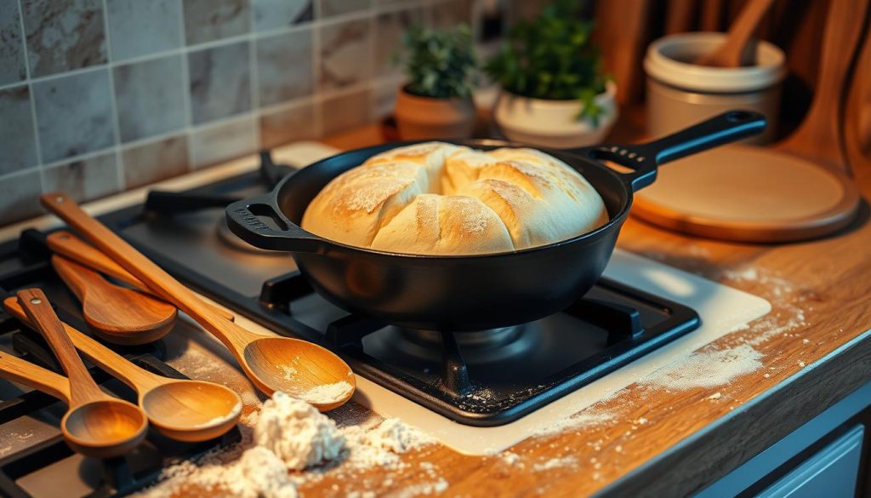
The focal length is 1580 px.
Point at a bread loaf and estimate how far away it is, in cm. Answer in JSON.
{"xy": [454, 203], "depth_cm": 121.4}
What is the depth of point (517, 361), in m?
1.262
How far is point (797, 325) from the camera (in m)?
1.325
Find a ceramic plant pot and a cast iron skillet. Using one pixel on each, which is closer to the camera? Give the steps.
Ceramic plant pot: pixel (554, 120), depth: about 168.4 cm
Cast iron skillet: pixel (470, 277), depth: about 116.1 cm
Comparison: 116.1 < 168.4
Closer: cast iron skillet
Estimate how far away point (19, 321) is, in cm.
127.2
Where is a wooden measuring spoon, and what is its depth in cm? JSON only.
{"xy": [244, 345], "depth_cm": 121.7}
